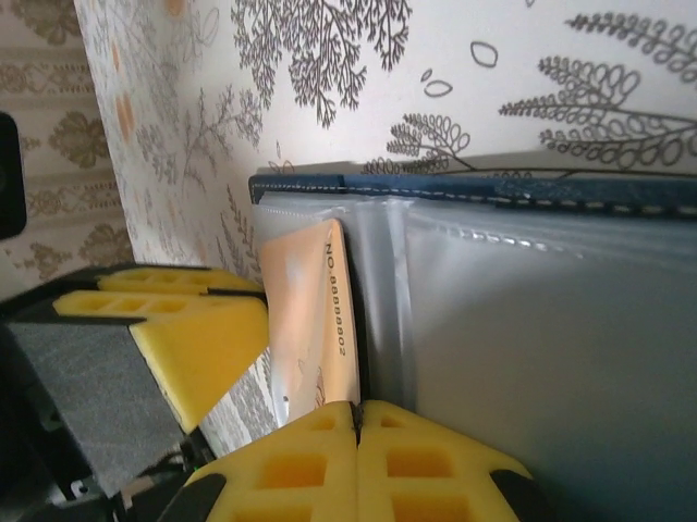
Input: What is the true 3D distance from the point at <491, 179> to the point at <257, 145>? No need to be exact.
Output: The vector from the point at <491, 179> to the point at <257, 145> has a length of 92 millimeters.
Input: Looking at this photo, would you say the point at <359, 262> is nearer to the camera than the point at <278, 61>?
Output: Yes
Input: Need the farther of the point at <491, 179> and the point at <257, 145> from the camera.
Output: Of the point at <491, 179> and the point at <257, 145>, the more distant from the viewpoint is the point at <257, 145>.
